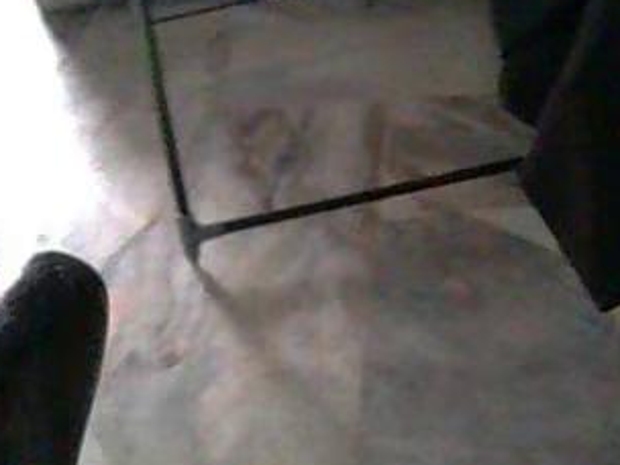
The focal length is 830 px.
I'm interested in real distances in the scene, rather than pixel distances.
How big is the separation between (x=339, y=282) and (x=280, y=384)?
6.66 inches

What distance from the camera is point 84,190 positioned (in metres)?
1.165

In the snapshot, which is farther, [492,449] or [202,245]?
[202,245]

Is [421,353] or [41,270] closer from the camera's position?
[41,270]

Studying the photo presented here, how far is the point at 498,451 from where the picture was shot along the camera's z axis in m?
0.833

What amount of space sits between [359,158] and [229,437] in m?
0.512

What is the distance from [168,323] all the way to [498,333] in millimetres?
384

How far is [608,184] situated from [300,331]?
21.20 inches

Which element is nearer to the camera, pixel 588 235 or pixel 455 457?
pixel 588 235

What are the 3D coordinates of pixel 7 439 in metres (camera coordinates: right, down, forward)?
(-0.025, 0.017, 0.069)

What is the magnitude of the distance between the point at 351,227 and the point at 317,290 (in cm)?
12.6

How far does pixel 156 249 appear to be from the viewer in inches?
42.00

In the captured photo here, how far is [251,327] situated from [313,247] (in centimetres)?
15.4

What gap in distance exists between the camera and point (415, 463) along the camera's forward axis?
2.706ft

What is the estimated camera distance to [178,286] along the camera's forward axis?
1017 mm

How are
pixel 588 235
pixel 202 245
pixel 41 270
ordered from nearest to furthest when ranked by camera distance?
pixel 41 270 < pixel 588 235 < pixel 202 245

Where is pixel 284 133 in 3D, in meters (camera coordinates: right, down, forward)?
(-0.040, -0.149, 1.265)

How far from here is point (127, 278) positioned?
1.028 metres

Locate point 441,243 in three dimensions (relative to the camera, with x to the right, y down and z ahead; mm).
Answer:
(168, 15, 1066)

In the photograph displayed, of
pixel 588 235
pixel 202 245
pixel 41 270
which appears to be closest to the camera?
pixel 41 270

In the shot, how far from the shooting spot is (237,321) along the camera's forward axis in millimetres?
970

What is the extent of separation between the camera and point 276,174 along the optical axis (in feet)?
3.906

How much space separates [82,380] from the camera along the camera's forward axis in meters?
0.092
